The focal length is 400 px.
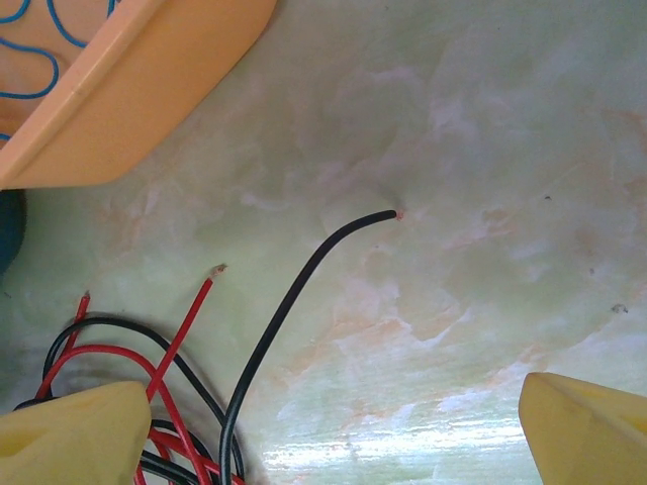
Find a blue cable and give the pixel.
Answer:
(56,71)

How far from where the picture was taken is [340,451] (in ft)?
0.519

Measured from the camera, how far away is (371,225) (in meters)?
0.146

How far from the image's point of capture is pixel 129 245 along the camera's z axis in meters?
0.179

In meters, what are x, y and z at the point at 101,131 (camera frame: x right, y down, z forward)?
(-0.071, -0.035, 0.124)

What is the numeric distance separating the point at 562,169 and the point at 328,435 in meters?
0.131

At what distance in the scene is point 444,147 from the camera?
0.137 m

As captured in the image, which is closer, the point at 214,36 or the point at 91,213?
the point at 214,36

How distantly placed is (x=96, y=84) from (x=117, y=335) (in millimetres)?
126

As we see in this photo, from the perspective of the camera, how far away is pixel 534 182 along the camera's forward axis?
0.425 ft

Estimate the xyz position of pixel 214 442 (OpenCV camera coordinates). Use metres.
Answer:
(-0.050, 0.089, 0.175)

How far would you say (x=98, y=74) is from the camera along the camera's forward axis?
0.324 feet

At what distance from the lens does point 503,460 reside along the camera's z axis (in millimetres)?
140

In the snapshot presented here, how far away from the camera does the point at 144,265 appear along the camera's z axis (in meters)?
0.178

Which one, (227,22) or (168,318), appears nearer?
(227,22)

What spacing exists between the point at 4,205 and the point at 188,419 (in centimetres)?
13.0

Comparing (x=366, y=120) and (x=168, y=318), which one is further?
(x=168, y=318)

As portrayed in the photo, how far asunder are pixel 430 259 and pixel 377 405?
0.061 metres
